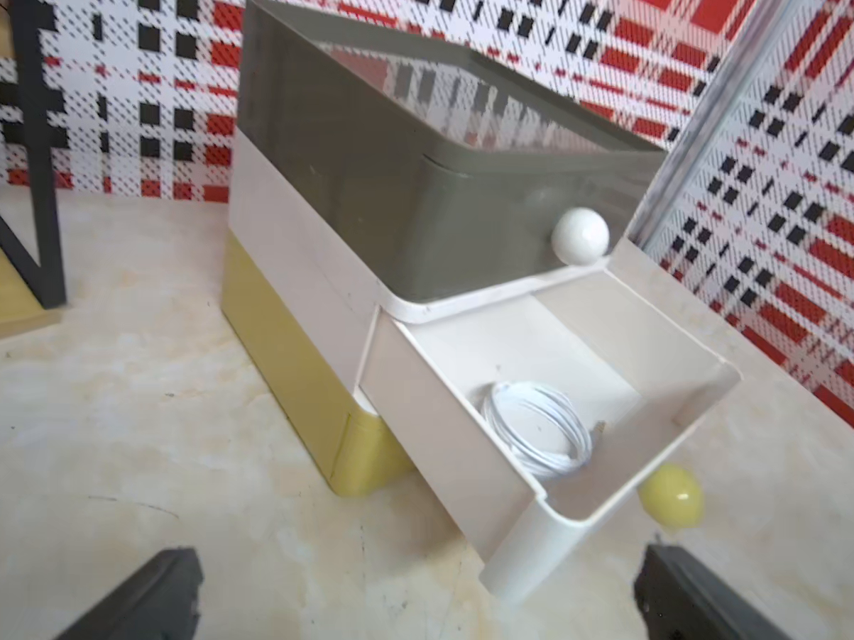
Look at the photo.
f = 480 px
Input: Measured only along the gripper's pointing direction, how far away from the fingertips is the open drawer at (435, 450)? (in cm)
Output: Approximately 10.3 centimetres.
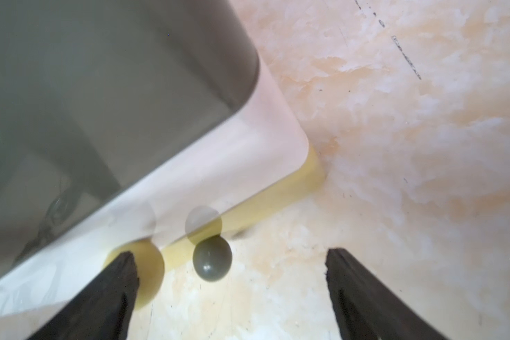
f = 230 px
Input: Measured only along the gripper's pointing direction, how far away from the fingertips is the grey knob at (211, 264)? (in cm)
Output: Approximately 4.3 centimetres.
